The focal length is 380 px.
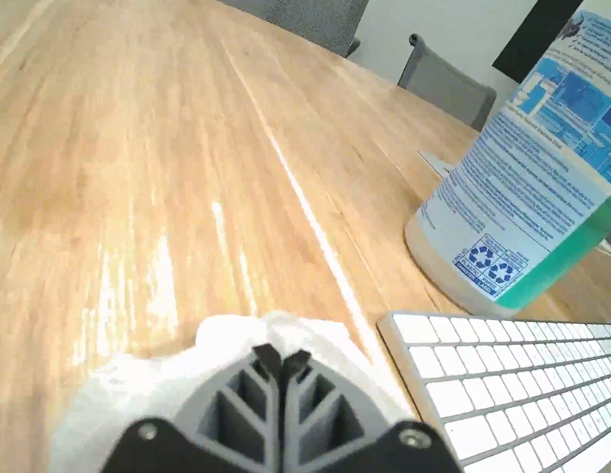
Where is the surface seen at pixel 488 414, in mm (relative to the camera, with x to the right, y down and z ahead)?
(89, 85, 170)

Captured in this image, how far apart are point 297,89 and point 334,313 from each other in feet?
1.156

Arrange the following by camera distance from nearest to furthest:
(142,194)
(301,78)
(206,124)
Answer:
(142,194), (206,124), (301,78)

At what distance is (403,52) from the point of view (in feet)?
6.775

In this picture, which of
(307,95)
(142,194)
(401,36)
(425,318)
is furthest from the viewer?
(401,36)

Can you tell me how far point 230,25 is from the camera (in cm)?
57.2

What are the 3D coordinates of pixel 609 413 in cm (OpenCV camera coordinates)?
(22.9, 12.9, 24.2)

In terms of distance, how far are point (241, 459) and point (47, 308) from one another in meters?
0.087

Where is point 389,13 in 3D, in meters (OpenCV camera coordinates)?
(0.513, -1.342, 2.205)

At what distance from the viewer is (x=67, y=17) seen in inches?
11.79

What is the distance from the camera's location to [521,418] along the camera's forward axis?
0.596ft

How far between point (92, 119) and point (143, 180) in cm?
5.9

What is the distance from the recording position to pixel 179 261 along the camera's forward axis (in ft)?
0.513

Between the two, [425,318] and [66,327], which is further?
[425,318]

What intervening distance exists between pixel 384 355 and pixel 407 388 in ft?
0.060

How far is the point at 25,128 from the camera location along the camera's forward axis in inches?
6.63

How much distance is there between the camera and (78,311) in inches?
4.58

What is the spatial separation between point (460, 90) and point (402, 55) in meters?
0.993

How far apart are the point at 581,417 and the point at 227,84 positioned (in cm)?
39.0

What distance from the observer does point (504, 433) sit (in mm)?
167

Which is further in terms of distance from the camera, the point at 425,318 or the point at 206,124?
the point at 206,124

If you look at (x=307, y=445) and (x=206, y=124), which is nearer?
(x=307, y=445)

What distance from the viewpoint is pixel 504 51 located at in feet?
4.549
